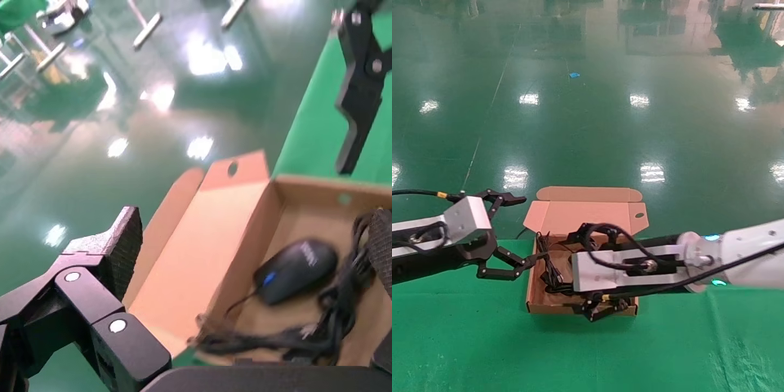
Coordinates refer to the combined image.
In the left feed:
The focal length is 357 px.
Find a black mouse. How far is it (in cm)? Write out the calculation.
Position in the image: (295, 269)
Edge pixels: (255, 289), (335, 249)
Span in the image = sqrt((335 - 255)^2 + (289 - 249)^2) = 89 px
Actual span: about 11.0 cm
Depth = focal length * actual span / span in the image = 357 * 11.0 / 89 = 44.1 cm
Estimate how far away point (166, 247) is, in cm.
53.8
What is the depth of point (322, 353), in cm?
36.7
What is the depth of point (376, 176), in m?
0.480
